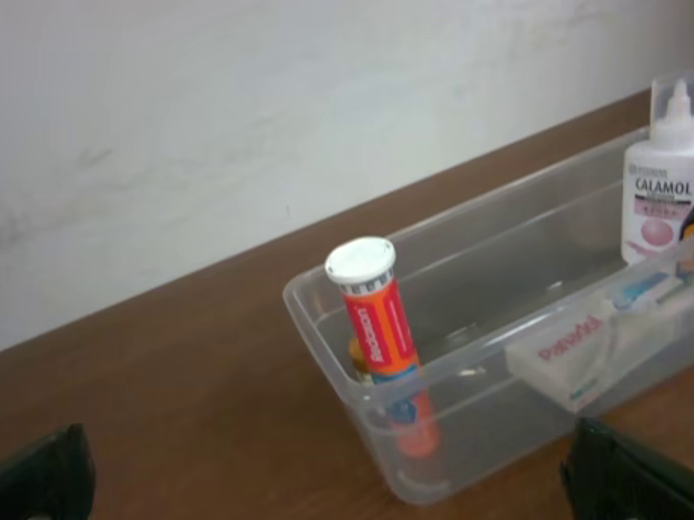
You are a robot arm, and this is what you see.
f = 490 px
Moving straight along its axis, the tool tip reaches the level of the white bottle at pixel (x=667, y=160) after 0.255 m.
The side of the gripper that the container at pixel (x=511, y=259) is on is the right.
Projected onto the approach axis, the distance from the fingertips to the container at pixel (x=511, y=259) comes to 0.260 m.
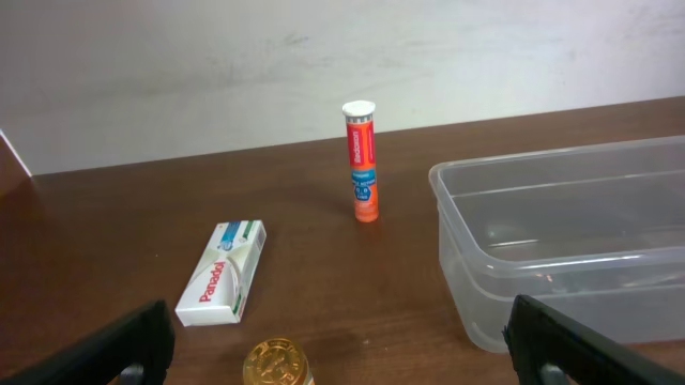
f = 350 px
Moving straight along its axis, the tool tip reaches the level of the box at pixel (x=212, y=301) after 0.153 m.
The side of the gripper that the white cap at pixel (x=358, y=108) is on is the right.
Projected onto the approach axis, the distance from the fingertips to the white cap at pixel (x=358, y=108) comes to 0.272 m.
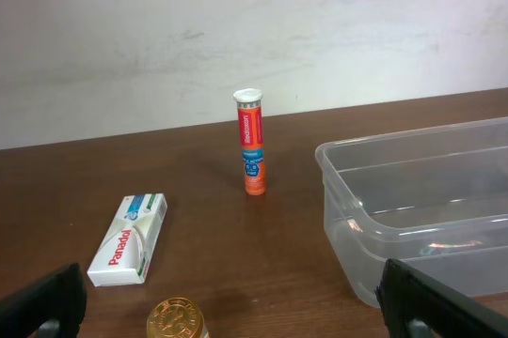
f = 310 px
Moving straight along its axis, the tool tip reaches the level of the white cap at pixel (x=247, y=95) after 0.271 m.
The side of the gripper that the white cap at pixel (x=247, y=95) is on is the right.
Projected onto the approach axis, the distance from the fingertips to the white Panadol box at pixel (x=118, y=268) comes to 0.149 m.
